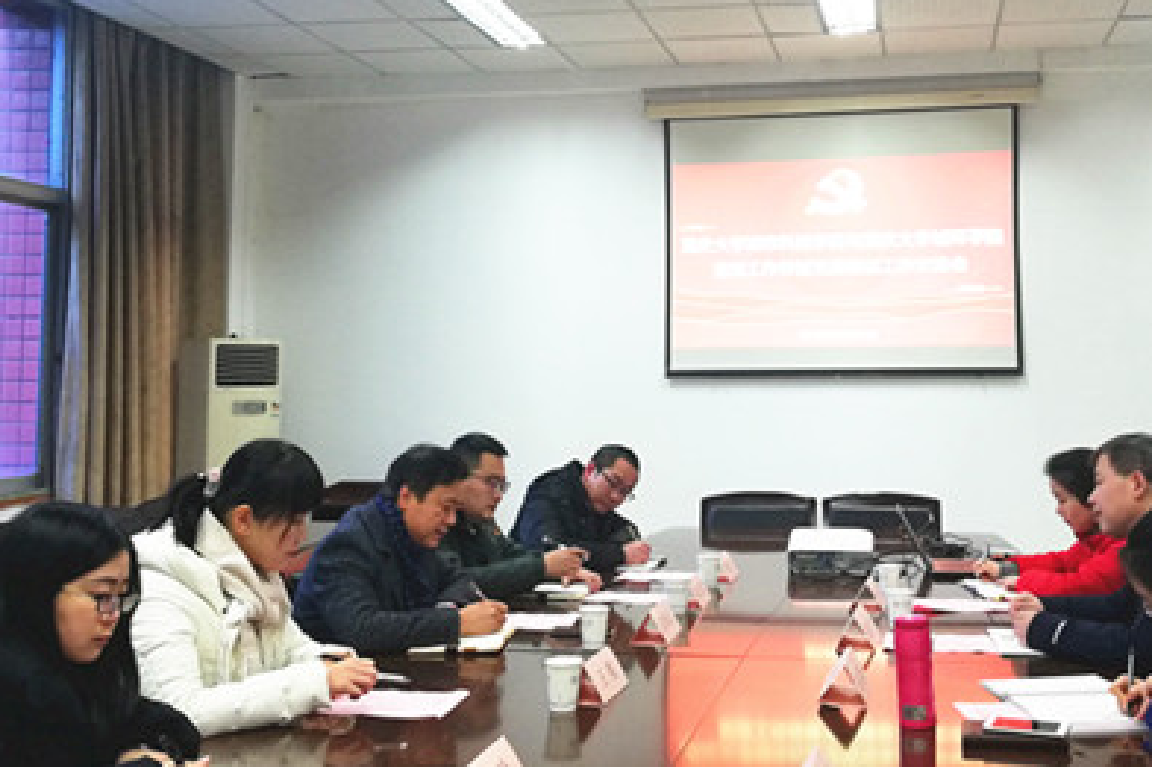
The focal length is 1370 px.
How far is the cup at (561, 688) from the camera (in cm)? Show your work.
Endpoints: (563, 655), (565, 713)
Actual span: about 11.0 cm
Apparent span = sqrt((565 - 563)^2 + (713 - 655)^2) = 58 px
Depth = focal length * actual span / apparent span = 1370 * 11.0 / 58 = 259.8 cm
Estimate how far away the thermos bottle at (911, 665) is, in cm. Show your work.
Endpoints: (910, 613), (919, 730)
Actual span: about 21.7 cm
Apparent span = sqrt((919 - 910)^2 + (730 - 613)^2) = 117 px
Depth = focal length * actual span / apparent span = 1370 * 21.7 / 117 = 254.1 cm
